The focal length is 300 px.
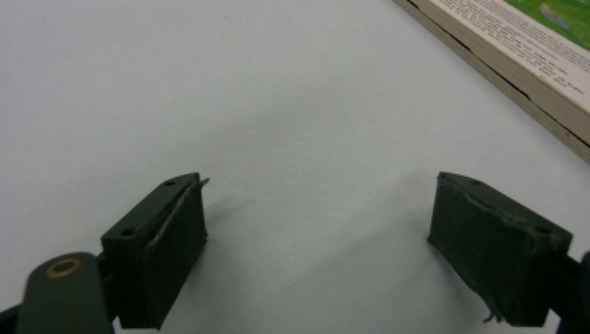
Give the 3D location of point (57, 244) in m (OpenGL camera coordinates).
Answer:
(-0.081, -0.026, -0.102)

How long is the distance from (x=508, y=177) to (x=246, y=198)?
0.338 ft

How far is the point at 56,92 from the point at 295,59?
4.28 inches

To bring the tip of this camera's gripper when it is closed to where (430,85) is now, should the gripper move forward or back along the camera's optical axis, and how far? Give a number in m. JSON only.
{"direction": "forward", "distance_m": 0.027}

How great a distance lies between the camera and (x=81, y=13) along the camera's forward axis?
157mm

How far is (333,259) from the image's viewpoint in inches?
4.02

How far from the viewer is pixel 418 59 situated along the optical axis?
14.8 centimetres

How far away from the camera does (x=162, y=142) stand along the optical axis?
0.12 meters

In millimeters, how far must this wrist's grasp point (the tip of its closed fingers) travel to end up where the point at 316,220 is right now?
13

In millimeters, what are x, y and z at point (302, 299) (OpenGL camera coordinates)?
(2, -42, -96)

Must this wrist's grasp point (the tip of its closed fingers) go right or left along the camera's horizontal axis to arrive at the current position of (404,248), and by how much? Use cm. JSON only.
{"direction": "right", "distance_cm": 2.8}

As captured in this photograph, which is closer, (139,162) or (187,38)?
(139,162)

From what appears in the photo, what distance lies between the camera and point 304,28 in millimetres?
157

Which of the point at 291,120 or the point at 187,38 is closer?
the point at 291,120

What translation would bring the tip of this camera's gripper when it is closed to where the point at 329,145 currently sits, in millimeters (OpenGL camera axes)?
(4, 16, -10)

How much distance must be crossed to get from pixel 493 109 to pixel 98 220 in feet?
0.55

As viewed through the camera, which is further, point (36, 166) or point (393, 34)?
point (393, 34)

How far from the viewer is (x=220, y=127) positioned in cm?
12.6

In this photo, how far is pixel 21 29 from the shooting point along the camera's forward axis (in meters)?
0.15

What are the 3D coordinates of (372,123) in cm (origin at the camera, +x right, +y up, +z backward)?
(3.3, 1.9, -12.9)

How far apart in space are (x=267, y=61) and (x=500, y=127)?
0.356 ft

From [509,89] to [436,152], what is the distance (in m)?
0.05

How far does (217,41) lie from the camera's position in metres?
0.15

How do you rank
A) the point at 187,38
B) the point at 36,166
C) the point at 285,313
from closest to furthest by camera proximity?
the point at 285,313
the point at 36,166
the point at 187,38

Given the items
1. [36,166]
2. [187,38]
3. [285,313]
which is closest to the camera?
[285,313]

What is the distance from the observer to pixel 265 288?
9.7cm

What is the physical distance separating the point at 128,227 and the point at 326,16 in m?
0.15
